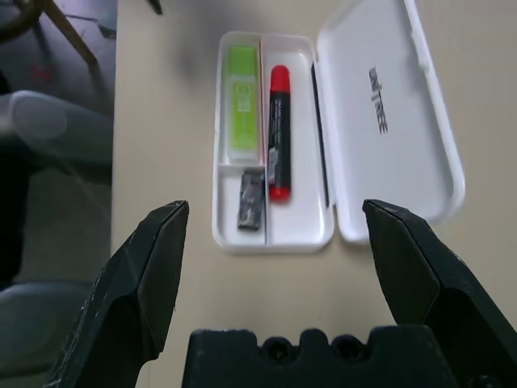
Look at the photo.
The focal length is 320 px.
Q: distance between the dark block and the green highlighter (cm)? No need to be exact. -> Approx. 9cm.
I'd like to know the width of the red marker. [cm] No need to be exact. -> Approx. 2cm.
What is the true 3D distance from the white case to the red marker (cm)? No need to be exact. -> Approx. 8cm.
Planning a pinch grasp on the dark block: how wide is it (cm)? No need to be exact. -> Approx. 2cm.
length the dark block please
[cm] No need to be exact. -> Approx. 5cm.
